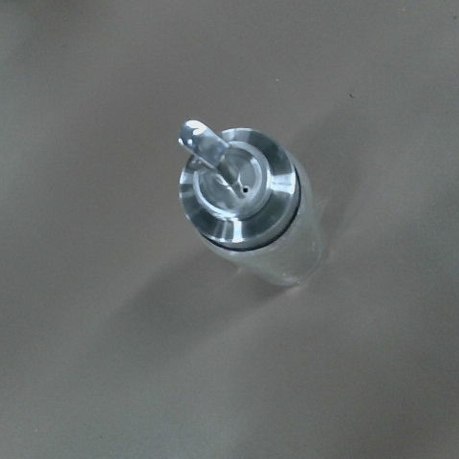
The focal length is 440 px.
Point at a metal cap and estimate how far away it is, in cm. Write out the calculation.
Pixel: (239, 186)
Endpoints: (239, 128), (239, 250)
Span in pixels = 250 − 128 = 122 px
Real span ≈ 5.3 cm
Depth = focal length × real span / span in pixels = 440 × 5.3 / 122 = 19.1 cm
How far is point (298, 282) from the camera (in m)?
0.336
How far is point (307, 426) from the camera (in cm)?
31.8
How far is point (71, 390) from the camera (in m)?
0.373
